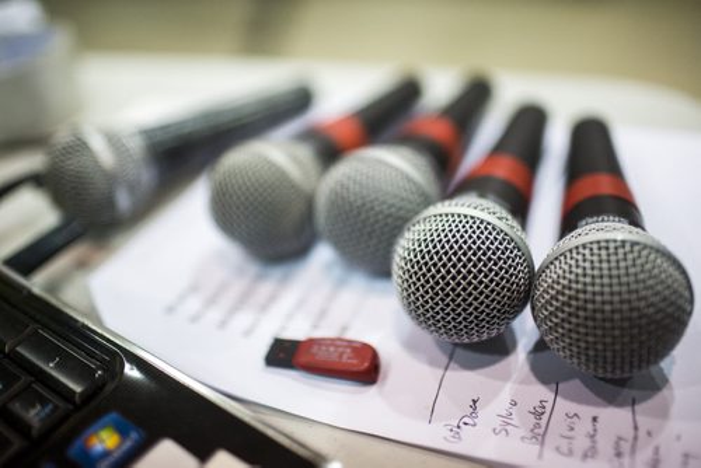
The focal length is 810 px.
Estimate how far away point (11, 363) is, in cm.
27.9
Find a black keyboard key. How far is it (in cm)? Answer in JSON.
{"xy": [59, 366], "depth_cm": 27.5}
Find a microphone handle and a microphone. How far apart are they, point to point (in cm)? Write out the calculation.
Microphone handle: at (226, 121), depth ~ 45.0 cm
Microphone: at (153, 156), depth ~ 40.2 cm
Offset in the image plane ~ 3.8 cm
Depth offset = 45.0 - 40.2 = 4.8 cm
Straight-line distance = sqrt(offset in the image plane**2 + depth offset**2) = sqrt(3.8**2 + 4.8**2) = 6.1 cm
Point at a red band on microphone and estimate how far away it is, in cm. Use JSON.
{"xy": [596, 189], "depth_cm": 32.0}
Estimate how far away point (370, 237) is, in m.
0.330
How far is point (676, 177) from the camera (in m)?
0.378
